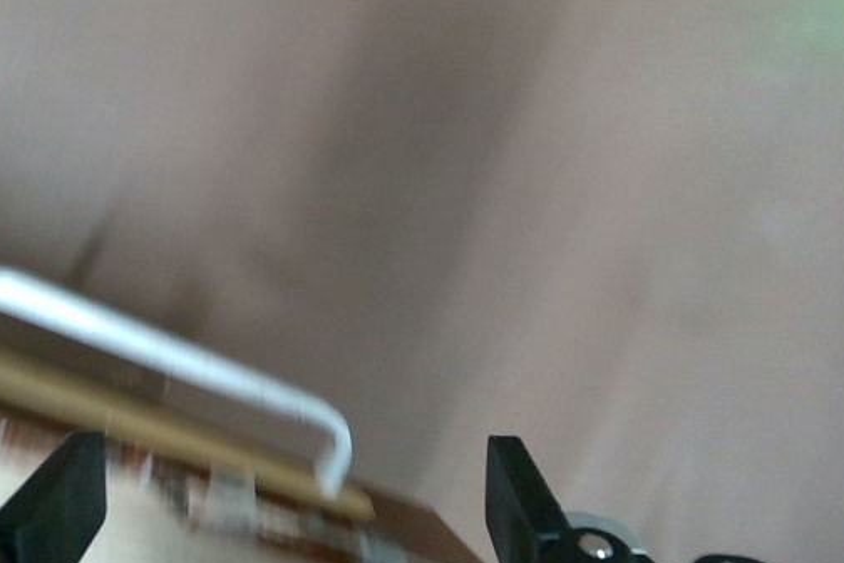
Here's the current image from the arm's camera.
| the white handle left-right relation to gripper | Left. |
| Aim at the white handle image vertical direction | Up. |
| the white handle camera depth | 9.6 in. |
